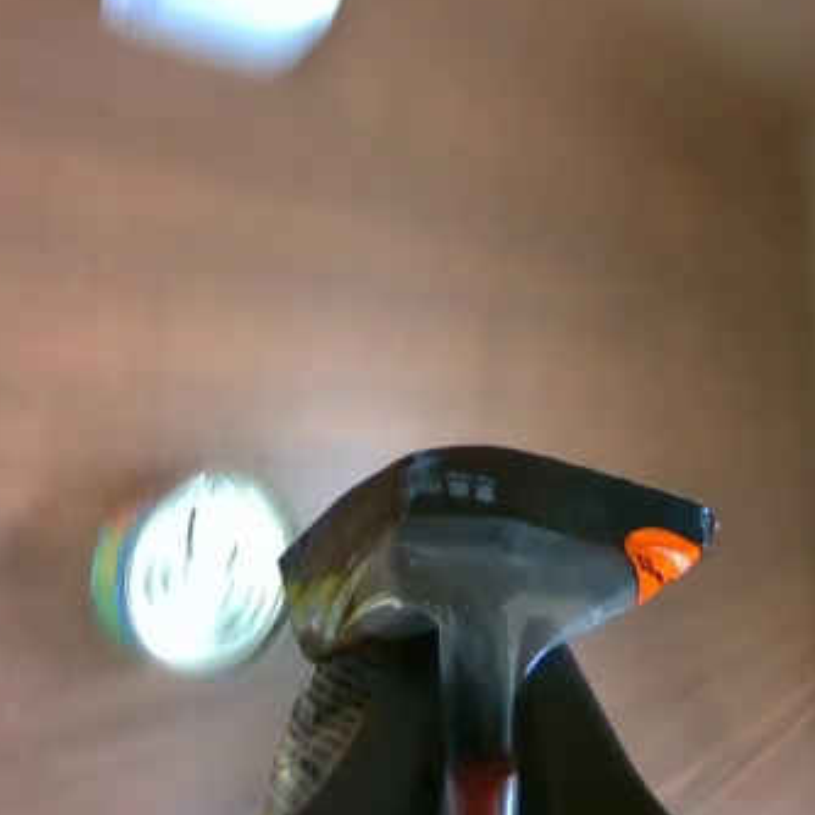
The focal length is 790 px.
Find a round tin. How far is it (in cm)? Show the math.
Position in the image: (186, 577)
Edges: (181, 672), (199, 475)
Size in pixels = sqrt((199 - 181)^2 + (672 - 475)^2) = 198 px
Real size ≈ 7.4 cm
Distance = focal length * real size / size in pixels = 790 * 7.4 / 198 = 29.5 cm
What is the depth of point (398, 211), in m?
0.443
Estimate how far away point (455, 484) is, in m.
0.091
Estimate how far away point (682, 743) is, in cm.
61.1
